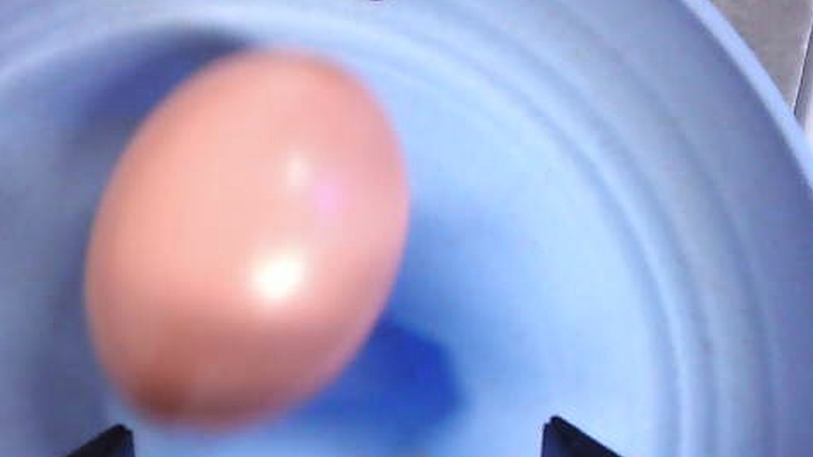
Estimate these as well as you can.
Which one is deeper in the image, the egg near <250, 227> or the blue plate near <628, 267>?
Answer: The blue plate
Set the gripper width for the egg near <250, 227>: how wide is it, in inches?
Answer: 2.2 inches
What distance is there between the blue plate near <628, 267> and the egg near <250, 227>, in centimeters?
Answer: 8.3 centimeters
